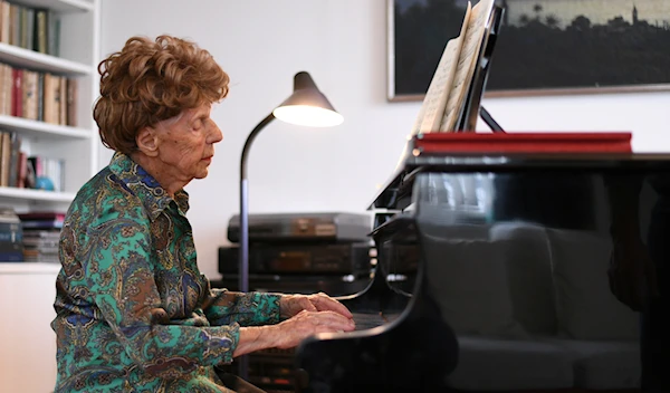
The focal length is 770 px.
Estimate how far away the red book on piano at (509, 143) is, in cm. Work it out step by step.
Opposite edges: (412, 141), (631, 141)
Real size ≈ 32.2 cm
Apparent size = 631 − 412 = 219 px
Distance from the camera = focal length × real size ÷ apparent size = 770 × 32.2 ÷ 219 = 113.2 cm
